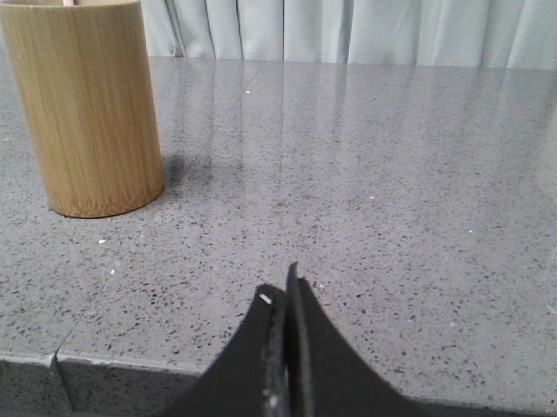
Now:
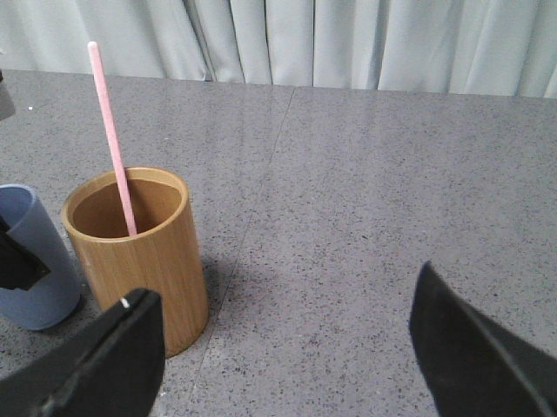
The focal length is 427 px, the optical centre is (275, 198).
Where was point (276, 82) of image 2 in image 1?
[247, 57]
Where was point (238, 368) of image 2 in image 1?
[194, 222]
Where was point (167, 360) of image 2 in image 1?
[110, 218]
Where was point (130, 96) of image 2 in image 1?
hidden
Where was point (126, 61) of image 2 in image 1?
hidden
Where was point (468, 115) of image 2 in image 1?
[436, 76]
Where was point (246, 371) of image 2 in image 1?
[204, 224]
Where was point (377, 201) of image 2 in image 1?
[349, 121]
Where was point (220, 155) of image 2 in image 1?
[186, 95]
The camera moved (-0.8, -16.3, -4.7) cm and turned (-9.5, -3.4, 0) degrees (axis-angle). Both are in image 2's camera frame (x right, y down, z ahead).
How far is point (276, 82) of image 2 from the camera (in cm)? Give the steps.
Same point in image 1: (247, 57)
Lens distortion: small
Corrected for the turn = (247, 57) rotated by (9.5, 3.4, 0) degrees = (271, -26)
Parallax in y = -26 - 82 = -108 px
Pixels from centre = -26 - 198 = -224 px
Depth = (focal length * move down - pixels from centre * move ahead) / parallax = (427 * (-16.3) - (-224) * (-4.7)) / (-108) = (-6960.1 - 1052.8) / (-108) = -8012.9 / (-108) = 74.2 cm
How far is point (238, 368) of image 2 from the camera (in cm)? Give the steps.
Same point in image 1: (194, 222)
Lens distortion: small
Corrected for the turn = (194, 222) rotated by (9.5, 3.4, 0) degrees = (220, 151)
Parallax in y = 151 - 368 = -217 px
Pixels from centre = 151 - 198 = -47 px
Depth = (focal length * move down - pixels from centre * move ahead) / parallax = (427 * (-16.3) - (-47) * (-4.7)) / (-217) = (-6960.1 - 220.9) / (-217) = -7181 / (-217) = 33.1 cm
